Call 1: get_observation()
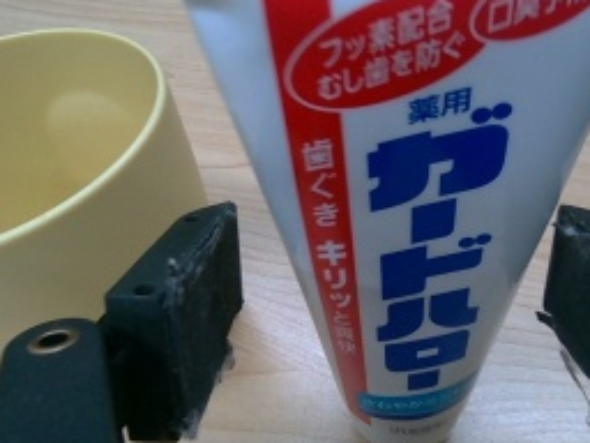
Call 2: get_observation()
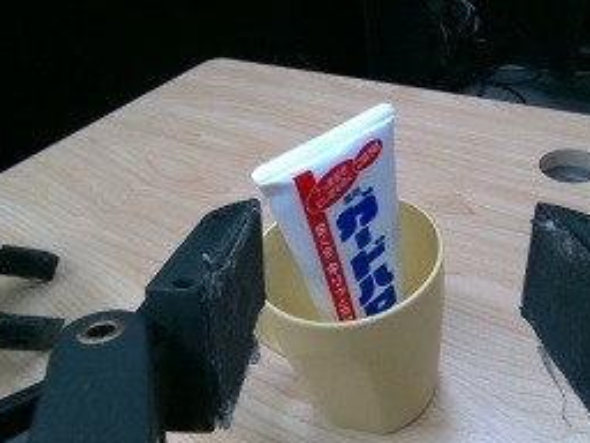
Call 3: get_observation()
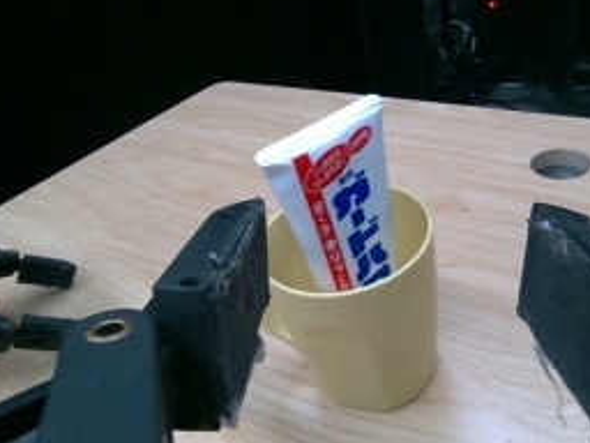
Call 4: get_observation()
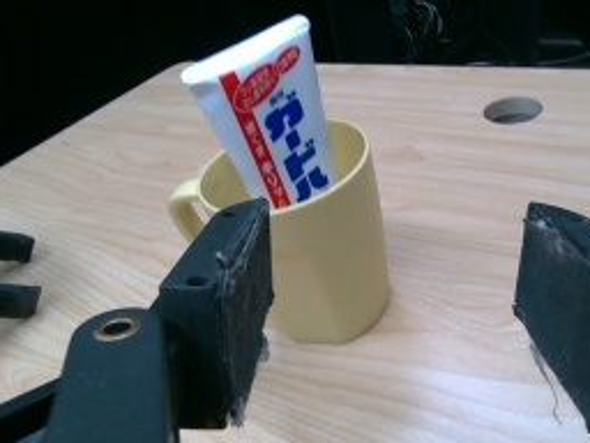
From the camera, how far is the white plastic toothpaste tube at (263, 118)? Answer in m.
0.217
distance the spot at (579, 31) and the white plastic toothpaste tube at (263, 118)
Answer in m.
2.071
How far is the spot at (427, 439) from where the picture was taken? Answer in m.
0.219
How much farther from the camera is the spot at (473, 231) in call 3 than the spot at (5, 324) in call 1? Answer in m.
0.247
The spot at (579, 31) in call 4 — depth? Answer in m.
1.817
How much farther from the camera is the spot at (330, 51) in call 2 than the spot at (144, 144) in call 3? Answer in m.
1.027
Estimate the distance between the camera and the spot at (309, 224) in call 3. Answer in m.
0.213
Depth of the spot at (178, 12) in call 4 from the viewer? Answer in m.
1.325
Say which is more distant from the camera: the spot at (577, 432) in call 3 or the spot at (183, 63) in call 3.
spot at (183, 63) in call 3
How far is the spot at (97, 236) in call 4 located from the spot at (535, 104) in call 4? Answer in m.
0.400
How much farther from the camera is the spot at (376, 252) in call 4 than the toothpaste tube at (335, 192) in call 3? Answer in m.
0.043
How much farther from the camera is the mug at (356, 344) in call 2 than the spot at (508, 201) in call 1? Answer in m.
0.137
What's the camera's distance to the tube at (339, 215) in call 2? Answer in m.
0.192
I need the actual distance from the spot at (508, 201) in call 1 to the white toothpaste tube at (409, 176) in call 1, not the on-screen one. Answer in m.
0.014
